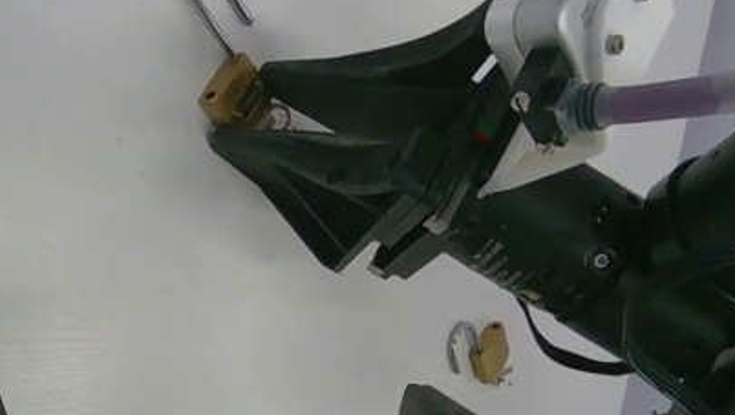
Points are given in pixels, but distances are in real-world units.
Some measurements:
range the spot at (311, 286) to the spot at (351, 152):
14.1 cm.
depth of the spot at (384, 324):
49.1 cm.
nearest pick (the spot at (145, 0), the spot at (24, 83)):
The spot at (24, 83).
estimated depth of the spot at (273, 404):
41.1 cm.
